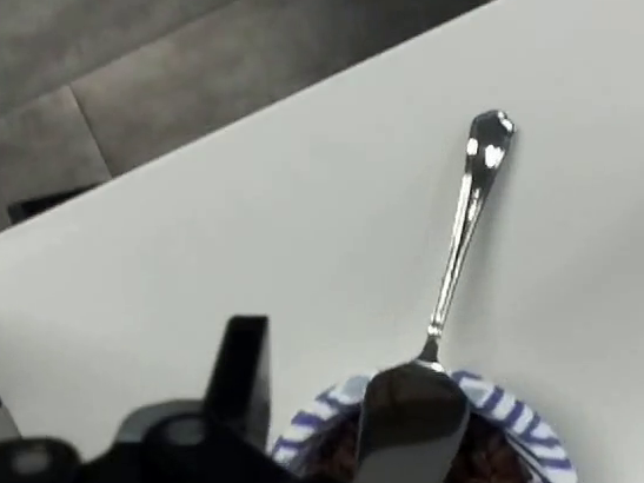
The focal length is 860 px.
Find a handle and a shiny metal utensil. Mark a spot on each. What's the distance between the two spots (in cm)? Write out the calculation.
Handle: pixel (493, 130), depth ≈ 40.0 cm
Shiny metal utensil: pixel (415, 412), depth ≈ 41.2 cm
Gap in the image plane ≈ 13.8 cm
Depth gap = 41.2 - 40.0 = 1.2 cm
Distance = √(gap in the image plane² + depth gap²) = √(13.8² + 1.2²) = 13.9 cm
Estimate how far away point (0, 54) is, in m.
1.358
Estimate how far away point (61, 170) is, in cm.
138.6
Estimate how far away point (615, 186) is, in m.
0.399
